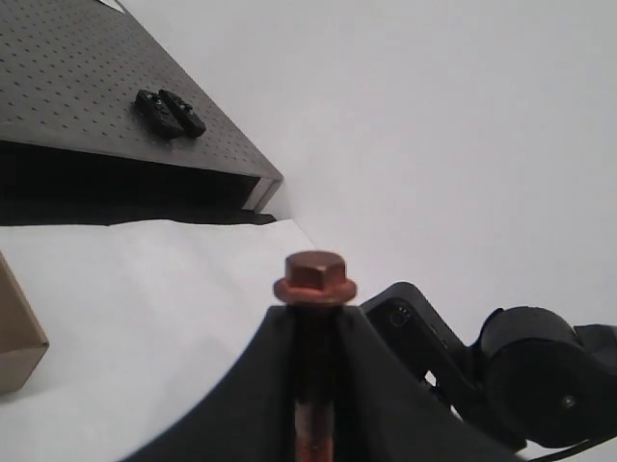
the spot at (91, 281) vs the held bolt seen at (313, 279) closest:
The held bolt seen at (313, 279)
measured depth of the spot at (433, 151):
72.2 centimeters
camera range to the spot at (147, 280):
50.4 centimeters
